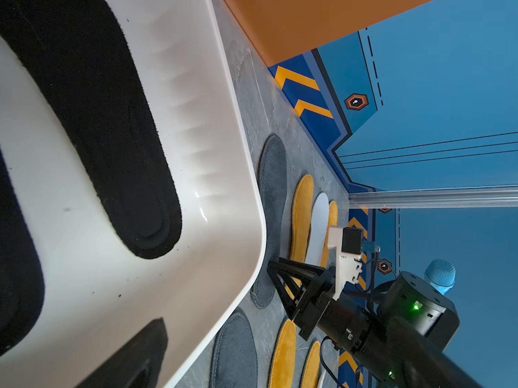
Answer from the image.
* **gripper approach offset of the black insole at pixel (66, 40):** 119 millimetres.
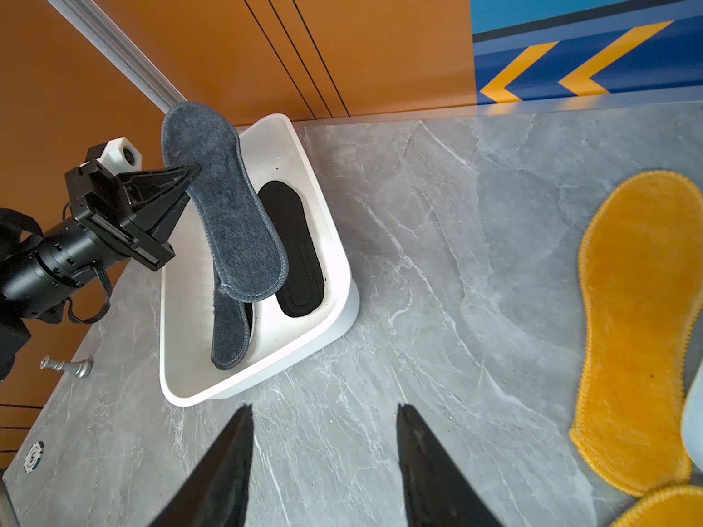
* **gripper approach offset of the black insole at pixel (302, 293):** 255 millimetres.
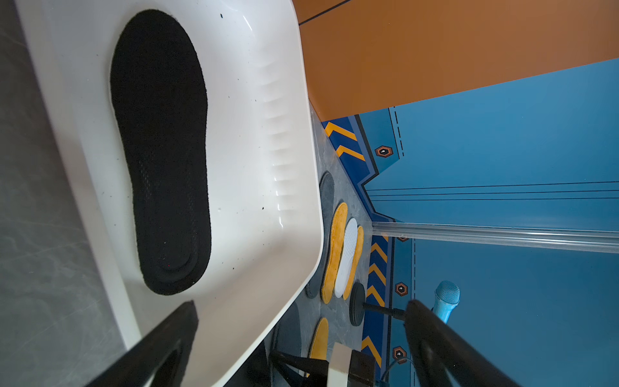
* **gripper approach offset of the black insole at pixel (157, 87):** 146 millimetres.
